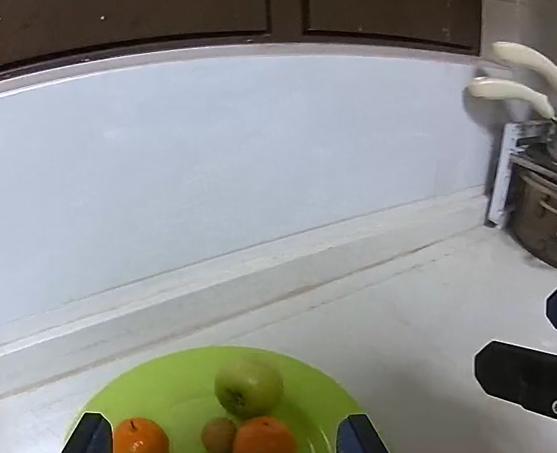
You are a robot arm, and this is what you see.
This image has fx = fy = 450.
Which one is deeper in the image, the spot at pixel (380, 366) or the spot at pixel (488, 121)?
=> the spot at pixel (488, 121)
Along the viewing direction, how far away is the spot at pixel (494, 308)? I need it in millimeters. A rough figure will do.
=> approximately 471 millimetres
am i right that the spot at pixel (429, 136) is further from camera than the spot at pixel (308, 25)
Reply YES or NO.
=> YES
